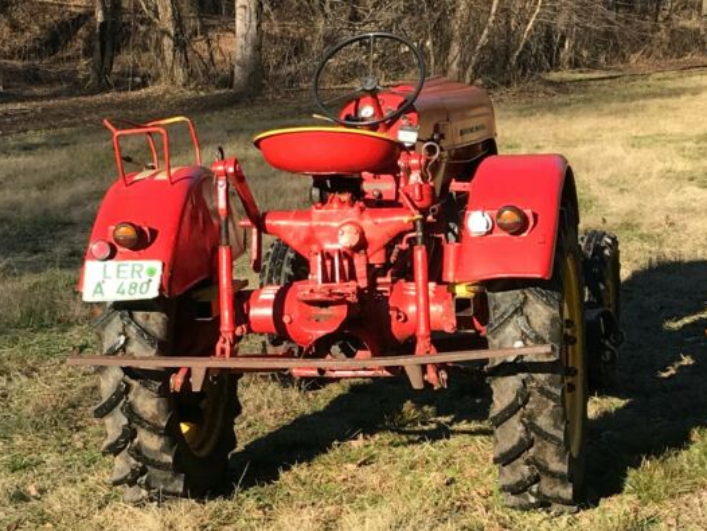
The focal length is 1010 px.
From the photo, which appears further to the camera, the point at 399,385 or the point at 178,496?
the point at 399,385

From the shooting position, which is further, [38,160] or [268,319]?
[38,160]

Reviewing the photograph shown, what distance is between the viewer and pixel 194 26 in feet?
107

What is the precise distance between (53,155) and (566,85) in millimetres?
16192

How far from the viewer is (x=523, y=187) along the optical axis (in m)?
4.00

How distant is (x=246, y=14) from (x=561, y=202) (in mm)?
22899

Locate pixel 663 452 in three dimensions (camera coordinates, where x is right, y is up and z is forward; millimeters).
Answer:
(1398, -843, 4553)

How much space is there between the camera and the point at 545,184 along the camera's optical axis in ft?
13.2

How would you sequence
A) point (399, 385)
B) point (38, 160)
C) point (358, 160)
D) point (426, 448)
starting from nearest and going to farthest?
point (358, 160) < point (426, 448) < point (399, 385) < point (38, 160)

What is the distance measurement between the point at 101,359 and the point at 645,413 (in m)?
2.83

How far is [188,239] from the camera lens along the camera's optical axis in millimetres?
4125

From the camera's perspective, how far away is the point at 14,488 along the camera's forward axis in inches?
177

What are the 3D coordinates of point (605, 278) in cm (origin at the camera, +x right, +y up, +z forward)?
(142, -8, 570)

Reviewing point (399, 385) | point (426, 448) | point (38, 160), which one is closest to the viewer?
point (426, 448)

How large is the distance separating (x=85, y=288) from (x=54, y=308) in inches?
148

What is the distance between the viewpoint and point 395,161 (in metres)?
4.04

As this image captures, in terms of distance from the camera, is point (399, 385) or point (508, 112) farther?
point (508, 112)

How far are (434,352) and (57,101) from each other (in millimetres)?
25389

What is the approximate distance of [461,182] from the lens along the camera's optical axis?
5.83 metres

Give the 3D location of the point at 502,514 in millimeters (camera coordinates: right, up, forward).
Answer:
(601, -1006, 4066)

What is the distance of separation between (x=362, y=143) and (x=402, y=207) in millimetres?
605

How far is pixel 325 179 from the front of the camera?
14.7ft

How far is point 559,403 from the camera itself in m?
3.74
